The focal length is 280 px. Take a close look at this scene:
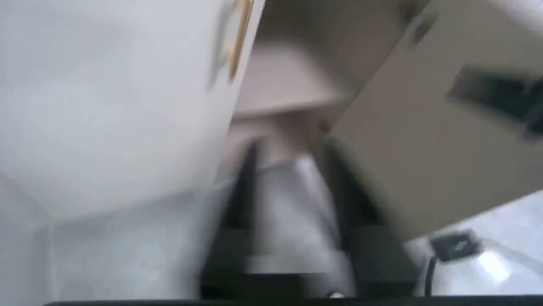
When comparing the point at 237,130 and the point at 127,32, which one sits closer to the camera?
the point at 127,32

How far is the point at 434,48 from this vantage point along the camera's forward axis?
0.552 m

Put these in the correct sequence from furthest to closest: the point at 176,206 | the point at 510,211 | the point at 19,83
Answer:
the point at 510,211 > the point at 176,206 > the point at 19,83

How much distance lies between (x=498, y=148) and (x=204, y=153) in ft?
1.948

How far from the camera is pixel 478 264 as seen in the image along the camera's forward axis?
1.096 metres

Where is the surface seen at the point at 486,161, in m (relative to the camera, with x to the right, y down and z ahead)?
(0.420, 0.011, 0.536)

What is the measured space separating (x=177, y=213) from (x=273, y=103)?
44.3 cm

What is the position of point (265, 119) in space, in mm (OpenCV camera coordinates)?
(-17, -126, 953)

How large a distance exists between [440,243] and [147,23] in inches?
47.65

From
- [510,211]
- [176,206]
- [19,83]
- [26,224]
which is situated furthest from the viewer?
[510,211]

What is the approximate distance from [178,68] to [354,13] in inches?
20.09

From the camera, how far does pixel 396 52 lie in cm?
62.1

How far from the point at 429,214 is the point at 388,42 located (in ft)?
1.367

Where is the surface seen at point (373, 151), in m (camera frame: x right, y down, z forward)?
(0.279, -0.013, 0.750)

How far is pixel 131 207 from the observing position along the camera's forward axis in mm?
795

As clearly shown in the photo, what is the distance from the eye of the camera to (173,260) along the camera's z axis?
76.2 centimetres

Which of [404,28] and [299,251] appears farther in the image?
[299,251]

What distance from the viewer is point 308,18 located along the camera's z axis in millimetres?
856

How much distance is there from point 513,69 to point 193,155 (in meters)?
0.627

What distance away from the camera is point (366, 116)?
0.733m

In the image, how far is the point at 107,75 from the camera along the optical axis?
0.363m

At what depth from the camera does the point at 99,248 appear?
721 mm

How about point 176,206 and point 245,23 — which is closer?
point 245,23
